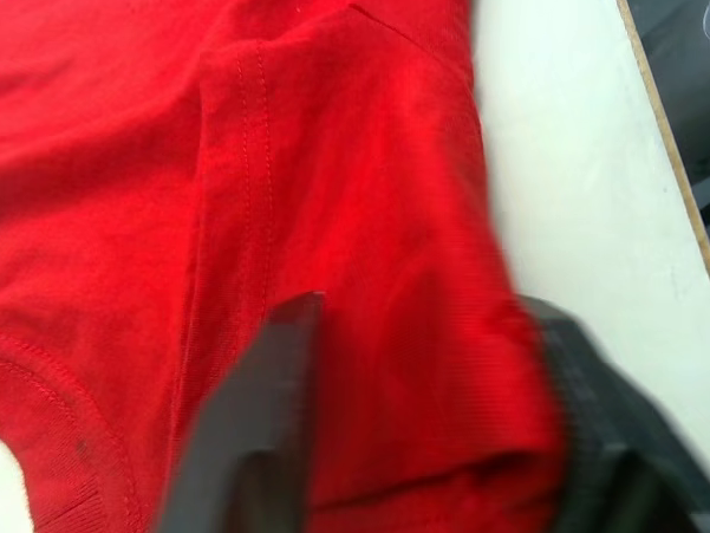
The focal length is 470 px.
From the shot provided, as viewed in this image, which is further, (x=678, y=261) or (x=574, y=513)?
(x=678, y=261)

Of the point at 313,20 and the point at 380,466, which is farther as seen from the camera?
the point at 313,20

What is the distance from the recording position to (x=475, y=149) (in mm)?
114

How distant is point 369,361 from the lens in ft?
0.308

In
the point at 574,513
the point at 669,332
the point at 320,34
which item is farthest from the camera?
the point at 320,34

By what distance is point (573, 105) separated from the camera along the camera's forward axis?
124 mm

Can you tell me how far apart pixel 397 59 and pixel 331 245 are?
0.055 meters

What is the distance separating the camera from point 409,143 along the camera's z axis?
108mm

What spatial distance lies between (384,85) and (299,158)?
0.030 meters

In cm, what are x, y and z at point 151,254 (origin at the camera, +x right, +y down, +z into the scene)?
(-5.4, -0.3, 12.3)

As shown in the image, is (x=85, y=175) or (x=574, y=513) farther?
(x=85, y=175)

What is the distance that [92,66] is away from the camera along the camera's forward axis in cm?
16.8

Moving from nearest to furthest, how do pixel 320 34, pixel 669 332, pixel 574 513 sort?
pixel 574 513 → pixel 669 332 → pixel 320 34

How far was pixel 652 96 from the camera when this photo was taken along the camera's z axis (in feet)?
0.388

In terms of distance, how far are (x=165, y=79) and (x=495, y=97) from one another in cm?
10.3

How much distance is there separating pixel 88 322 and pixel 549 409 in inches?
4.29

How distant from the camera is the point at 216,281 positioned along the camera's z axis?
108 mm

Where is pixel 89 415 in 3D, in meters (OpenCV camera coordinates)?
(-0.063, 0.035, 0.109)

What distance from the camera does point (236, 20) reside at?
14.5 cm

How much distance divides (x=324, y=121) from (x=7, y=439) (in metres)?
0.115

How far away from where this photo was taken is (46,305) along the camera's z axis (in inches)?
4.83

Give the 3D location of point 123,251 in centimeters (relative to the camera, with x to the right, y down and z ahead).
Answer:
(-6.3, -0.4, 12.6)
